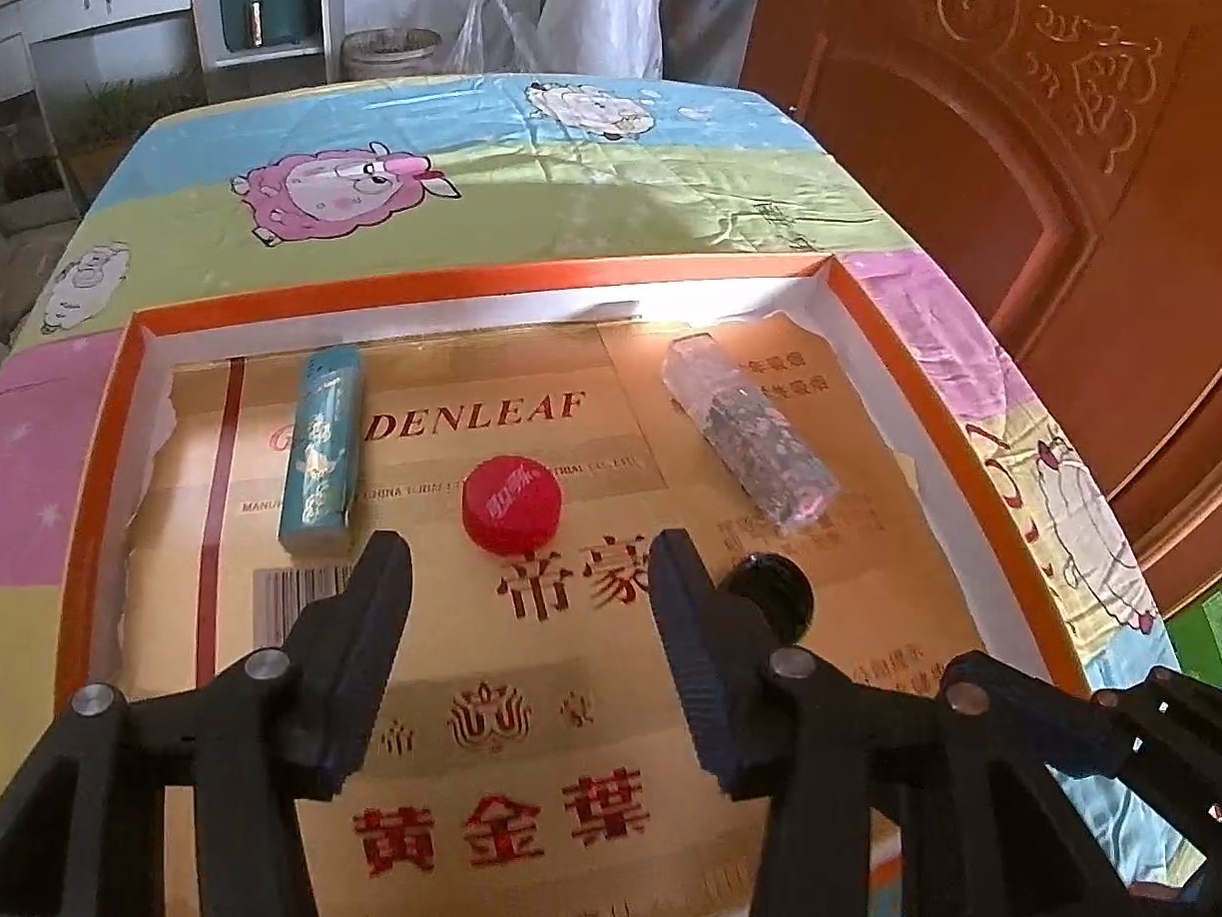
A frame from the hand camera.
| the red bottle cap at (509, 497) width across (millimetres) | 29 |
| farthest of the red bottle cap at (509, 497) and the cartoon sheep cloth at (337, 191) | cartoon sheep cloth |
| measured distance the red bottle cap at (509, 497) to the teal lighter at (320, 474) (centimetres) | 5.8 |
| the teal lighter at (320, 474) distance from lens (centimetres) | 17.7 |
